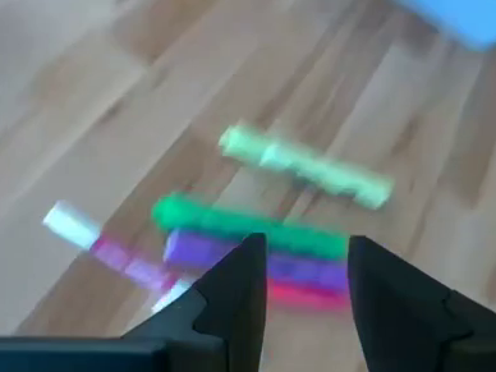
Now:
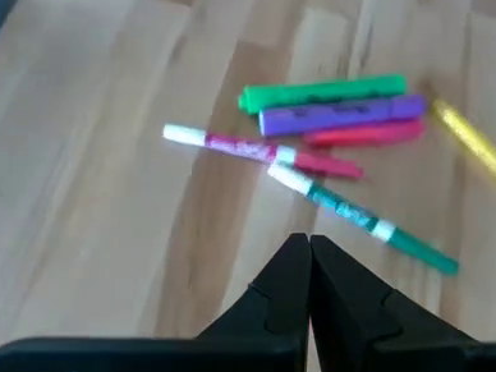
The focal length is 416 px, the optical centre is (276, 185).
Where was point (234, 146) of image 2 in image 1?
[126, 263]
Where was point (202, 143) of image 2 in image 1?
[88, 247]
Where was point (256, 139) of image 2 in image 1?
[154, 262]
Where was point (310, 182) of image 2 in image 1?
hidden
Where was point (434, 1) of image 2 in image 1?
[407, 158]
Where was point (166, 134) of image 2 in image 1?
[51, 220]
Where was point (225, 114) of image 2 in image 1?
[133, 215]
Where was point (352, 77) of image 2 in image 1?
[291, 219]
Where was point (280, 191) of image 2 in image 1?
hidden
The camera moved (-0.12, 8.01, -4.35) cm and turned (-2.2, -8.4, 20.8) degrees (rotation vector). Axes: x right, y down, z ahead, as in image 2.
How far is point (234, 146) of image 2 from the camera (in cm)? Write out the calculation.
Same point in image 1: (126, 263)
Lens distortion: small
Without the rotation = (126, 263) rotated by (2.2, 8.4, -20.8) degrees = (224, 280)
Parallax in y = 280 − 146 = 134 px
Pixels from centre = 280 − 185 = 95 px
Depth = (focal length × move down − pixels from centre × move ahead) / parallax = (416 × 8.01 − 95 × (-4.35)) / 134 = (3332.16 − (-413.25)) / 134 = 3745.41 / 134 = 28.0 cm
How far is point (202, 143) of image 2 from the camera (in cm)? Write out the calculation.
Same point in image 1: (88, 247)
Lens distortion: small
Without the rotation = (88, 247) rotated by (2.2, 8.4, -20.8) degrees = (186, 277)
Parallax in y = 277 − 143 = 134 px
Pixels from centre = 277 − 185 = 92 px
Depth = (focal length × move down − pixels from centre × move ahead) / parallax = (416 × 8.01 − 92 × (-4.35)) / 134 = (3332.16 − (-400.2)) / 134 = 3732.36 / 134 = 27.9 cm
